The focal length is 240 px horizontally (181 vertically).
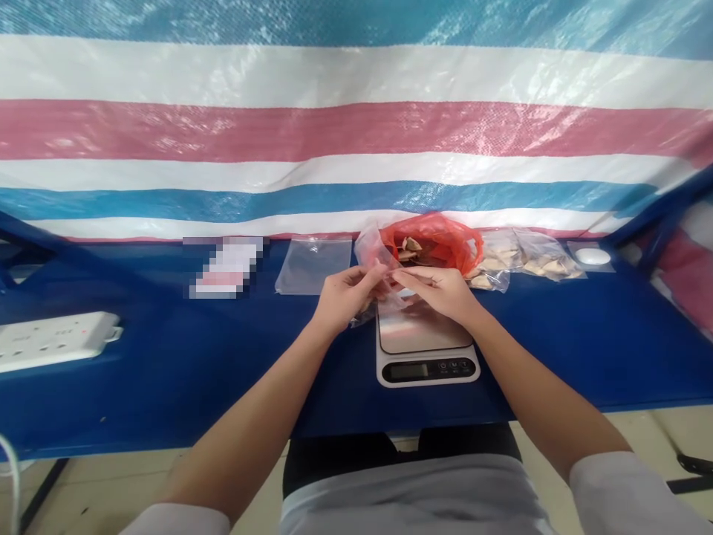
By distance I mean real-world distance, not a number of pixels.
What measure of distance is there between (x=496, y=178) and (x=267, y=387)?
0.47 m

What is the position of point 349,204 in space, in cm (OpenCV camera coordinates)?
(-1.0, -15.0, 43.6)

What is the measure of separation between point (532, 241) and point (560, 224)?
12.3 centimetres

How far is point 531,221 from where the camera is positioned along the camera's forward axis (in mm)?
446

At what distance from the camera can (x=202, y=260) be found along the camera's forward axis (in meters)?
0.51

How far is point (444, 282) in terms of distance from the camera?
0.881 feet

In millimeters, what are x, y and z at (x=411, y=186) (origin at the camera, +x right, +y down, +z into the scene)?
(93, -181, 385)

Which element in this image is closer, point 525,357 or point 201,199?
point 525,357

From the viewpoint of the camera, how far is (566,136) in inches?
10.28

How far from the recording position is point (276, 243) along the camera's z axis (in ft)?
1.78

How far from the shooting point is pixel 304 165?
1.133ft

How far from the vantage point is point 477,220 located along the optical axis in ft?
1.44

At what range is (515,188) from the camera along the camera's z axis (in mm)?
362

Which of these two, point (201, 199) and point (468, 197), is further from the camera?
point (201, 199)

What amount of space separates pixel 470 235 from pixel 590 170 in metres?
0.24

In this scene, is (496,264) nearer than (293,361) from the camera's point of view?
No

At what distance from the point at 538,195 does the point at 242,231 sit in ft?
1.86

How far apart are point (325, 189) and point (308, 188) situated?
26mm

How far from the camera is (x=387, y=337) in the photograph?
315 millimetres

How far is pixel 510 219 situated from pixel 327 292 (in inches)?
16.55

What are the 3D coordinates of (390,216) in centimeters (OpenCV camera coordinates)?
(6.7, -13.2, 45.5)
